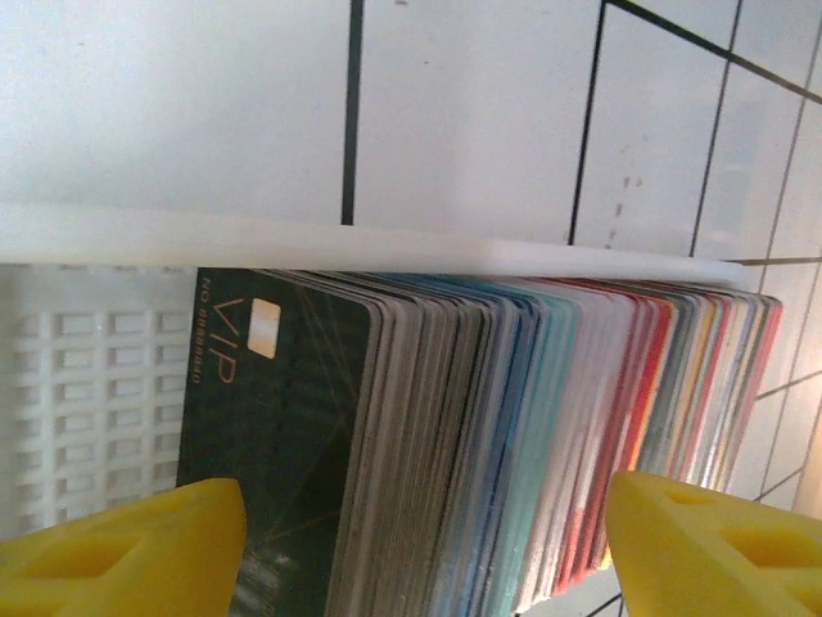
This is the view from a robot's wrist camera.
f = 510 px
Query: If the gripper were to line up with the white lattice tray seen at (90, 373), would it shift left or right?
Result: left
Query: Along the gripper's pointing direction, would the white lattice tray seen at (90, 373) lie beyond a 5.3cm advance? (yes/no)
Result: no
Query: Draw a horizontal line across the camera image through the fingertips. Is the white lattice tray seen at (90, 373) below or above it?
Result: above
